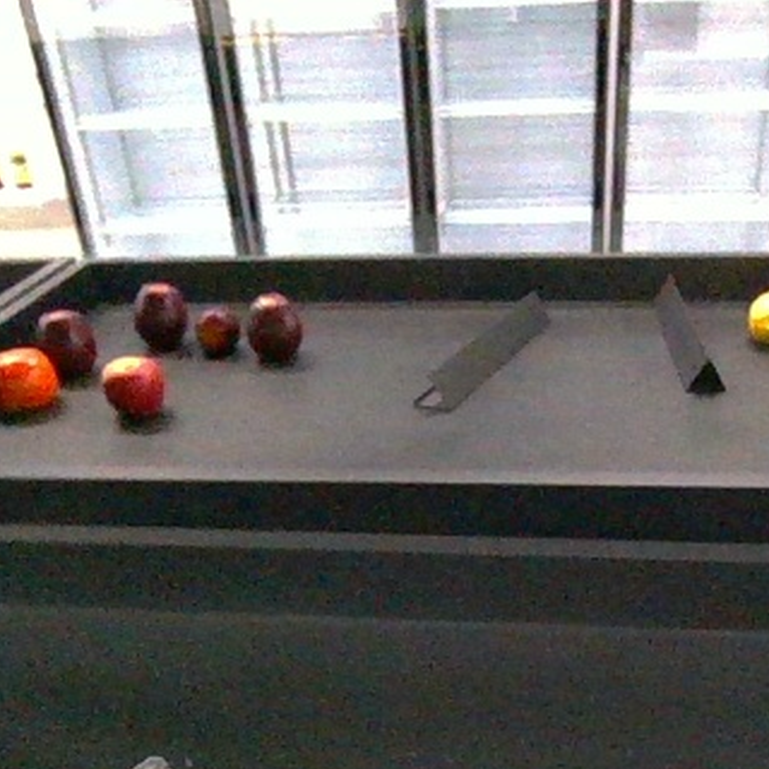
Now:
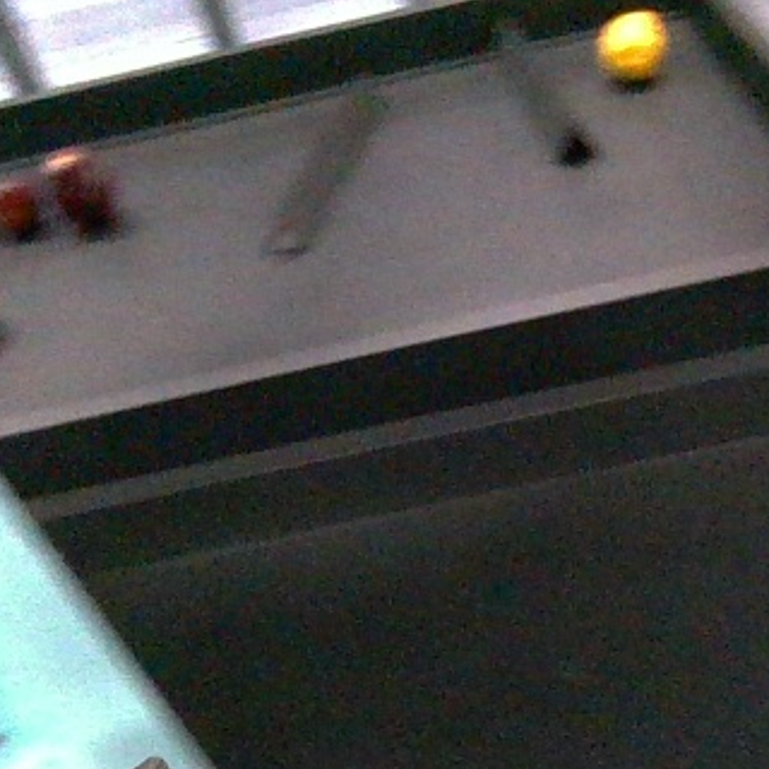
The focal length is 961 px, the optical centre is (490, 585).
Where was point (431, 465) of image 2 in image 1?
[509, 581]
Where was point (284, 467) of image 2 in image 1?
[377, 549]
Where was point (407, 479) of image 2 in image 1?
[484, 589]
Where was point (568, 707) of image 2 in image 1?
out of view
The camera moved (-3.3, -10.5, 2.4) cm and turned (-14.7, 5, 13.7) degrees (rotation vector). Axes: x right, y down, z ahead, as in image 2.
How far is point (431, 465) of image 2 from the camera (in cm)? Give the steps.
Same point in image 1: (509, 581)
Lens distortion: small
Without the rotation = (509, 581) rotated by (14.7, -5, -13.7) degrees = (393, 336)
Parallax in y = 336 - 465 = -129 px
Pixels from centre = 336 - 585 = -249 px
Depth = (focal length * move down - pixels from centre * move ahead) / parallax = (961 * (-10.5) - (-249) * 2.4) / (-129) = (-10090.5 - (-597.6)) / (-129) = -9492.9 / (-129) = 73.6 cm
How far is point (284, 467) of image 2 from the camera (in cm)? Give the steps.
Same point in image 1: (377, 549)
Lens distortion: small
Without the rotation = (377, 549) rotated by (14.7, -5, -13.7) degrees = (249, 334)
Parallax in y = 334 - 467 = -133 px
Pixels from centre = 334 - 585 = -251 px
Depth = (focal length * move down - pixels from centre * move ahead) / parallax = (961 * (-10.5) - (-251) * 2.4) / (-133) = (-10090.5 - (-602.4)) / (-133) = -9488.1 / (-133) = 71.3 cm
